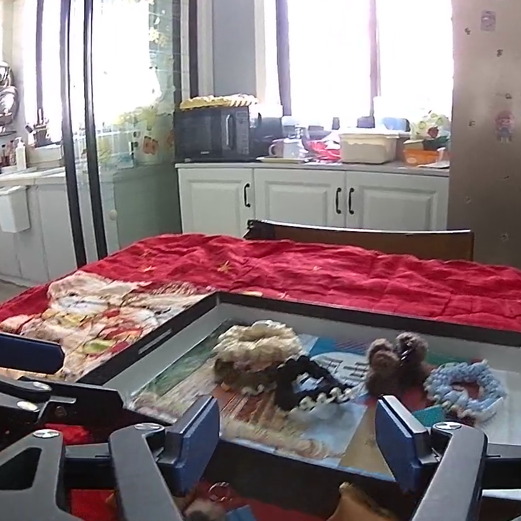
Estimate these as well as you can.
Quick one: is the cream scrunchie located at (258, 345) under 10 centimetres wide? yes
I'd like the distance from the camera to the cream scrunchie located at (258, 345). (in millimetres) 360 millimetres
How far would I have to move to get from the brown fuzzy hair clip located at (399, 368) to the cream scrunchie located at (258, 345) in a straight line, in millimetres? 111 millimetres
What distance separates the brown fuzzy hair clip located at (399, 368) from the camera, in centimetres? 34.0 centimetres
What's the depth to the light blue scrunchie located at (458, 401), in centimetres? 32.1 centimetres
